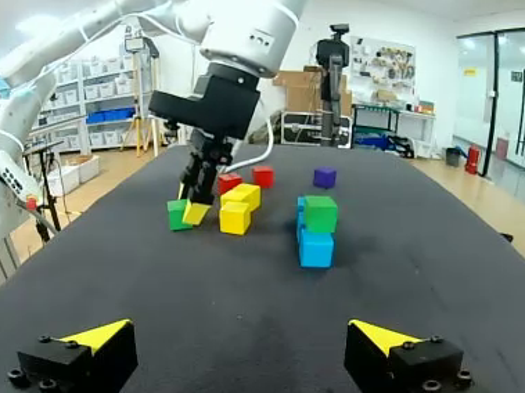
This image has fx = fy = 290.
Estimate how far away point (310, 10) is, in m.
3.586
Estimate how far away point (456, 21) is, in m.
3.188
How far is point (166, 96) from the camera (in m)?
0.279
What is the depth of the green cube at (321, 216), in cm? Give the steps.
Real span ≈ 3.7 cm
Edges: (321, 197), (321, 233)
Span in pixels = 233 - 197 = 36 px
Depth = focal length × real span / span in pixels = 290 × 3.7 / 36 = 29.8 cm
